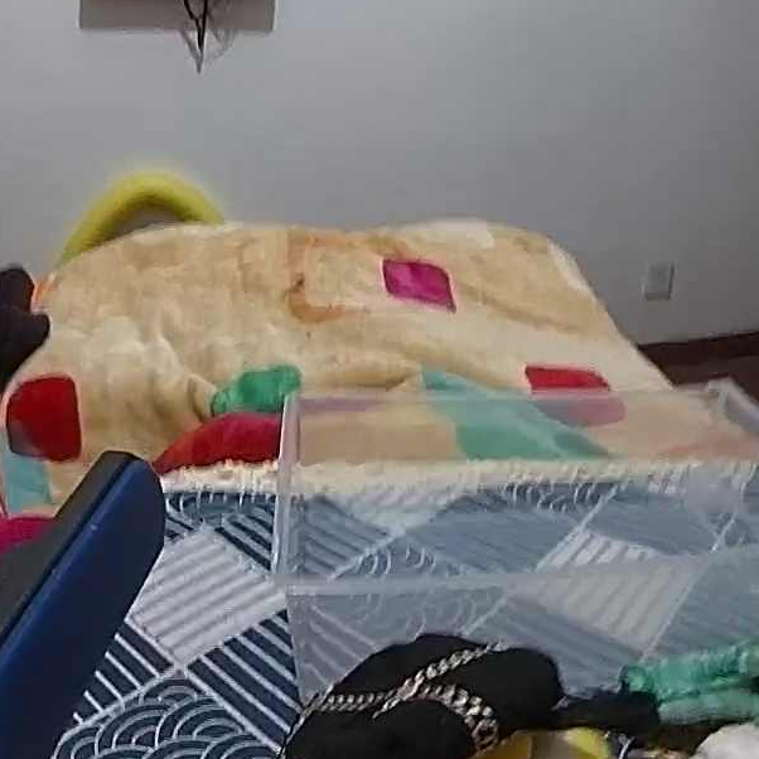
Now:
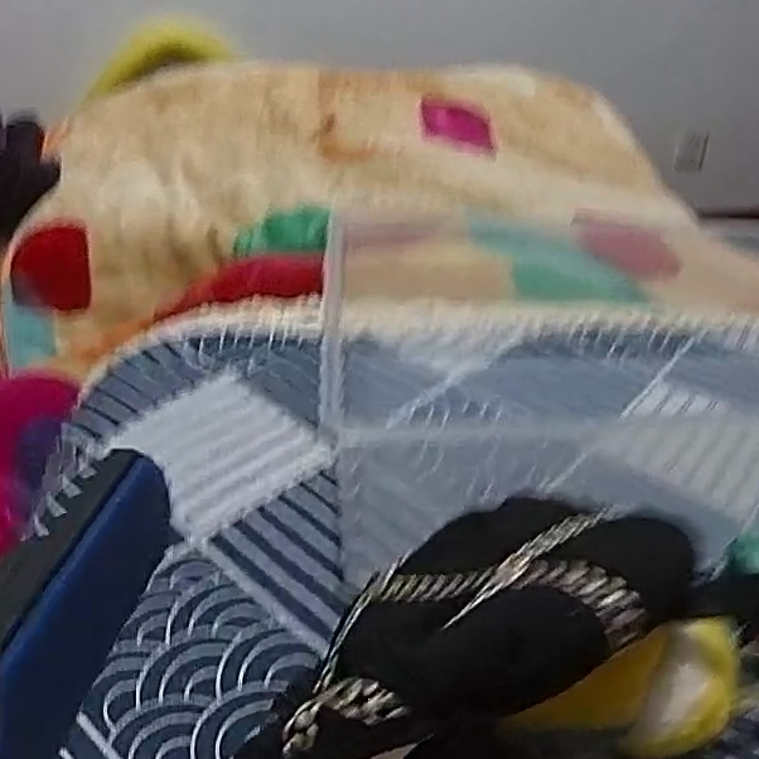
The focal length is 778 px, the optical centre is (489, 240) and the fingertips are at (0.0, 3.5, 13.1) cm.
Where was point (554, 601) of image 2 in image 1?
[433, 711]
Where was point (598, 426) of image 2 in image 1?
[517, 576]
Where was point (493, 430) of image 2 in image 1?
[427, 580]
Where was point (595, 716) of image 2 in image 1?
out of view
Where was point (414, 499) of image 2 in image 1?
[356, 635]
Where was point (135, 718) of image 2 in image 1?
out of view
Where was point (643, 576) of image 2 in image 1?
[504, 696]
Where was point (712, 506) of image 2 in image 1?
[616, 638]
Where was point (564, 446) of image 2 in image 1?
[487, 592]
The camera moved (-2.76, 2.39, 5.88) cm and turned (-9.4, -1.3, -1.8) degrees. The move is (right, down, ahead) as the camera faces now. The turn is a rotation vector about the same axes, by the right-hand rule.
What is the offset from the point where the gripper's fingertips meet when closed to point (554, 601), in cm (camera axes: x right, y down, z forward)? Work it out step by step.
Same point in image 1: (433, 711)
Lens distortion: too large to triangulate
Depth by eye ≈ 13.9 cm
Right of the camera ≈ 1.3 cm
Down from the camera ≈ 7.0 cm
Offset = (right, down, depth) − fingertips = (1.3, 7.0, 13.9) − (0.0, 3.5, 13.1) = (1.3, 3.5, 0.8) cm
Would the fingertips close on that exact spot? no
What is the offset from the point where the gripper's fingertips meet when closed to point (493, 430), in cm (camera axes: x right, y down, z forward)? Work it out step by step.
Same point in image 1: (427, 580)
Lens distortion: too large to triangulate
Depth by eye ≈ 21.0 cm
Right of the camera ≈ 0.1 cm
Down from the camera ≈ 5.3 cm
Offset = (right, down, depth) − fingertips = (0.1, 5.3, 21.0) − (0.0, 3.5, 13.1) = (0.1, 1.8, 7.9) cm
Would the fingertips close on that exact spot? no
